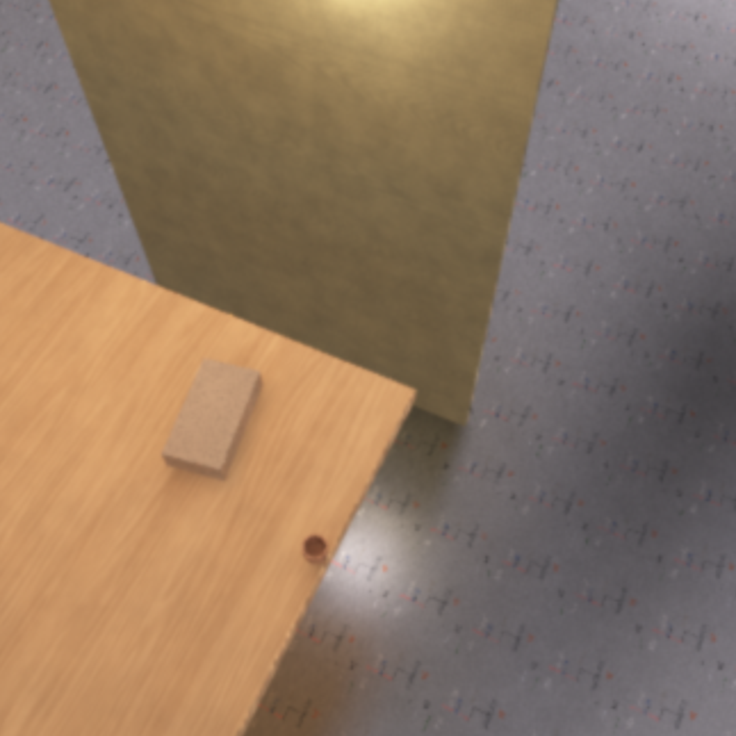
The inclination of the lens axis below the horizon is 59°.
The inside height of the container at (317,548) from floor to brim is 2.0 centimeters.
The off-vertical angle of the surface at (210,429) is 90°.
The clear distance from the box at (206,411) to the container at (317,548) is 14.1 centimeters.
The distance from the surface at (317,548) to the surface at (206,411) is 23.8 centimeters.
